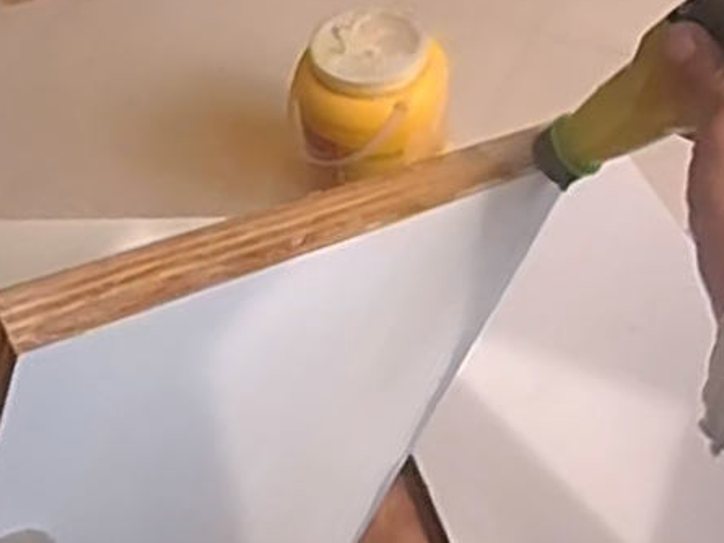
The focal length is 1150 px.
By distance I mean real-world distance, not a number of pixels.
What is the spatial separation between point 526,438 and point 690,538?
15.2cm

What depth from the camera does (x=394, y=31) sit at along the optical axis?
1.168m

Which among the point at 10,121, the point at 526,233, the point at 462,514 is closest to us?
the point at 526,233

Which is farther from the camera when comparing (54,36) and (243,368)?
(54,36)

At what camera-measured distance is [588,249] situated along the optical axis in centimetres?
108.6

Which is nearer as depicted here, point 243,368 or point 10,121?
point 243,368

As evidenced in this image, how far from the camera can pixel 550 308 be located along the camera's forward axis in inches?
43.88

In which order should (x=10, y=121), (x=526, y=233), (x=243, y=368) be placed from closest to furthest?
(x=243, y=368) → (x=526, y=233) → (x=10, y=121)

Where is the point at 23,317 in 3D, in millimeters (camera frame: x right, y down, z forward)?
(-106, 14, 371)

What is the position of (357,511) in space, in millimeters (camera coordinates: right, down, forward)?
(-3, 154, 752)

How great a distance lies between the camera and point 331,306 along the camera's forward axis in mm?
495

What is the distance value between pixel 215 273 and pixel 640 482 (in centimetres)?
61.4

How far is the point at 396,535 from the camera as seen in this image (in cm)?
91.6

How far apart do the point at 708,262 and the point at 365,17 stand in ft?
2.650

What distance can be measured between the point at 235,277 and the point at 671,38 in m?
0.206

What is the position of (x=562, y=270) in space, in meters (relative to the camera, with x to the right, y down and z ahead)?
(0.193, -0.001, 1.106)

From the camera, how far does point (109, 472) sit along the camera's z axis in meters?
0.470

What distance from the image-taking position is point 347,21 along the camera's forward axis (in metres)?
1.171

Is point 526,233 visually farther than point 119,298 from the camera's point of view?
Yes

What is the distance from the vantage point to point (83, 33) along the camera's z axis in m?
1.570

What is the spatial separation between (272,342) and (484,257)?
14.6 centimetres

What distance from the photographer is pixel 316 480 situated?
2.165ft

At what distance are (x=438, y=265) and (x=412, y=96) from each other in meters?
0.619
